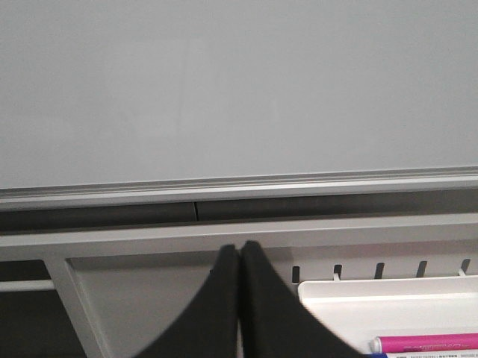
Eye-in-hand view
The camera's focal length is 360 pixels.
In the picture, is moving to the white tray located at (373, 299) from the centre a move away from or towards the right edge?

towards

If the wrist turned the camera away from the pink marker located at (425, 344), would it be turning right or left?

left

